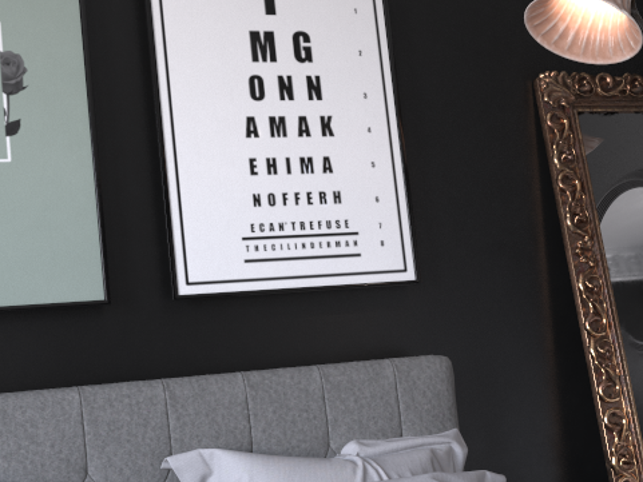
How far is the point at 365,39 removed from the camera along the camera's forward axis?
3.70m

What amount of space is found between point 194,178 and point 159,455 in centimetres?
81

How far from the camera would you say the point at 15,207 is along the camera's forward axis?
3.17 m

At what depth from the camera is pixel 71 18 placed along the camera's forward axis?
3326 mm

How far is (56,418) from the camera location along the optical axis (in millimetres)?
3015

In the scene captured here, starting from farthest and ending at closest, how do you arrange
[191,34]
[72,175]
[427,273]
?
[427,273], [191,34], [72,175]

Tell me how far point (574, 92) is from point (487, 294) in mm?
743

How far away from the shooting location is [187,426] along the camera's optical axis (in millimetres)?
3146

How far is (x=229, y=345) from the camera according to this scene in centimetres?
341

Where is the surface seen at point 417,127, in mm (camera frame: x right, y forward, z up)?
(301, 3785, 359)

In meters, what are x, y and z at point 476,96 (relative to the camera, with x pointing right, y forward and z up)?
(0.50, 3.89, 0.47)

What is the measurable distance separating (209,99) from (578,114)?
129cm

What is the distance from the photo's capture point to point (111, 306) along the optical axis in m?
3.29

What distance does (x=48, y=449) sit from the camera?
9.78 feet

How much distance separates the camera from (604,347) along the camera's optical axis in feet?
12.4

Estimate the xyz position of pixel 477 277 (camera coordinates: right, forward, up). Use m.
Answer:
(0.49, 3.78, -0.11)

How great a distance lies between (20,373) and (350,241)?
105 cm

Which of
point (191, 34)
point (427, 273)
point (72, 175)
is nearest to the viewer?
point (72, 175)

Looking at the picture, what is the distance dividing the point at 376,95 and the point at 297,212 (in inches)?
18.5

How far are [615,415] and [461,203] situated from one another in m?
0.81

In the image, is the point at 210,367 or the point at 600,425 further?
the point at 600,425

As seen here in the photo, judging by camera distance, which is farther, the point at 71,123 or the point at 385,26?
the point at 385,26

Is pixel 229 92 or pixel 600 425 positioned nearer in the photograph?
pixel 229 92
